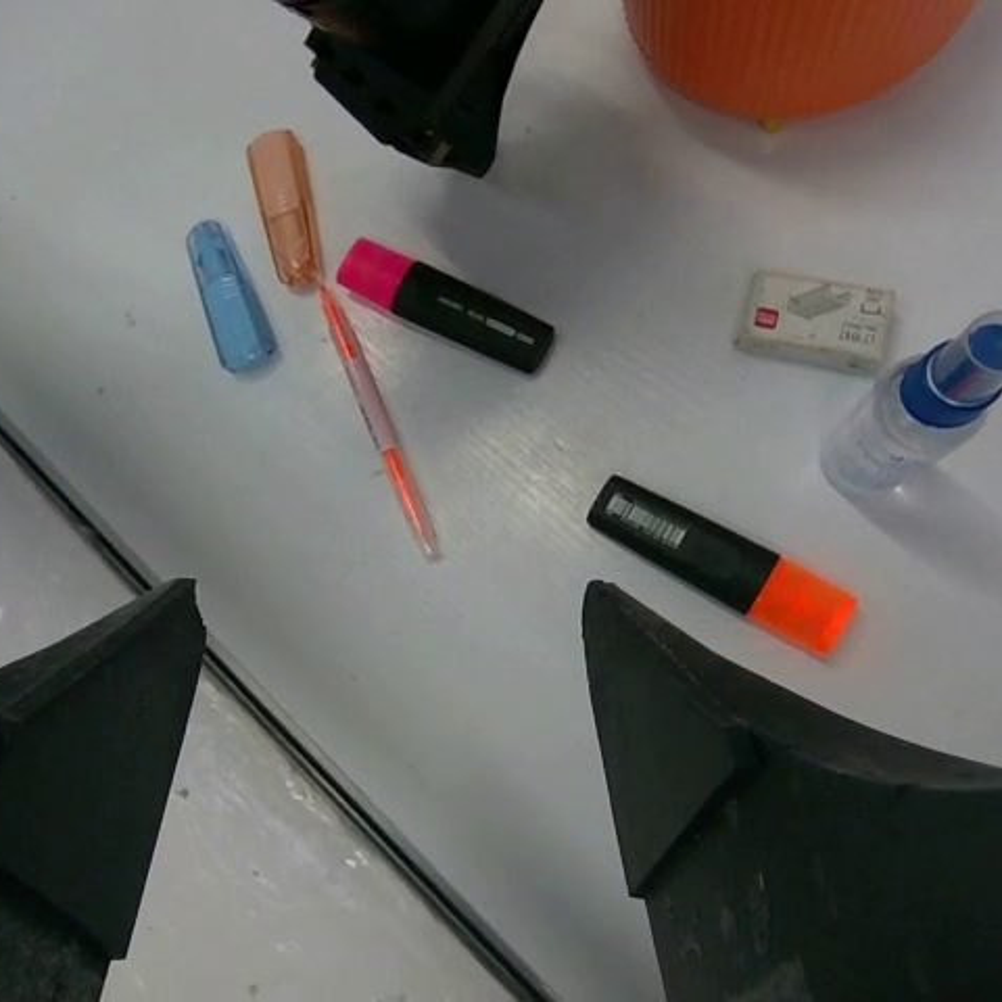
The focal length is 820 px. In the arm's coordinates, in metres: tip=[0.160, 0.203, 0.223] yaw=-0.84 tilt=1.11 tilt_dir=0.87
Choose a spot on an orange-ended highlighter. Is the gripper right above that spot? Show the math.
Orange-ended highlighter: at (758, 583)
Going straight down, the gripper lands at: (543, 647)
Error right in the picture ~ 0.084 m
Error up in the picture ~ 0.022 m
Picture right, in the arm's axes = (cos(yaw), sin(yaw)) = (cos(-0.84), sin(-0.84)) = (0.667, -0.745)
Picture up, in the arm's axes = (-sin(yaw), cos(yaw)) = (0.745, 0.667)
Move = error right * picture right + error up * picture up = 0.084 * (0.667, -0.745) + 0.022 * (0.745, 0.667) = (0.072, -0.048) m
Goal = tip + move = (0.160, 0.203) + (0.072, -0.048) = (0.232, 0.155) m
Length of the move = sqrt(0.072**2 + (-0.048)**2) = 0.087 m
Lined up (within 0.02 m)? 0.087 >= 0.02, so no
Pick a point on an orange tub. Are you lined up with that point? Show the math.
Orange tub: at (771, 61)
Going straight down, the gripper lands at: (543, 647)
Error right in the picture ~ 0.101 m
Error up in the picture ~ 0.213 m
Picture right, in the arm's axes = (cos(yaw), sin(yaw)) = (cos(-0.84), sin(-0.84)) = (0.667, -0.745)
Picture up, in the arm's axes = (-sin(yaw), cos(yaw)) = (0.745, 0.667)
Move = error right * picture right + error up * picture up = 0.101 * (0.667, -0.745) + 0.213 * (0.745, 0.667) = (0.226, 0.067) m
Goal = tip + move = (0.160, 0.203) + (0.226, 0.067) = (0.386, 0.270) m
Length of the move = sqrt(0.226**2 + 0.067**2) = 0.236 m
Lined up (within 0.02 m)? 0.236 >= 0.02, so no
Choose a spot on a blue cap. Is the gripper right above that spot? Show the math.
Blue cap: at (239, 322)
Going straight down, the gripper lands at: (543, 647)
Error right in the picture ~ -0.140 m
Error up in the picture ~ 0.154 m
Picture right, in the arm's axes = (cos(yaw), sin(yaw)) = (cos(-0.84), sin(-0.84)) = (0.667, -0.745)
Picture up, in the arm's axes = (-sin(yaw), cos(yaw)) = (0.745, 0.667)
Move = error right * picture right + error up * picture up = -0.140 * (0.667, -0.745) + 0.154 * (0.745, 0.667) = (0.021, 0.207) m
Goal = tip + move = (0.160, 0.203) + (0.021, 0.207) = (0.181, 0.410) m
Length of the move = sqrt(0.021**2 + 0.207**2) = 0.208 m
Lined up (within 0.02 m)? 0.208 >= 0.02, so no
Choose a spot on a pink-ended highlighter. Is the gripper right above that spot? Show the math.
Pink-ended highlighter: at (383, 276)
Going straight down, the gripper lands at: (543, 647)
Error right in the picture ~ -0.066 m
Error up in the picture ~ 0.166 m
Picture right, in the arm's axes = (cos(yaw), sin(yaw)) = (cos(-0.84), sin(-0.84)) = (0.667, -0.745)
Picture up, in the arm's axes = (-sin(yaw), cos(yaw)) = (0.745, 0.667)
Move = error right * picture right + error up * picture up = -0.066 * (0.667, -0.745) + 0.166 * (0.745, 0.667) = (0.080, 0.160) m
Goal = tip + move = (0.160, 0.203) + (0.080, 0.160) = (0.240, 0.363) m
Length of the move = sqrt(0.080**2 + 0.160**2) = 0.179 m
Lined up (within 0.02 m)? 0.179 >= 0.02, so no
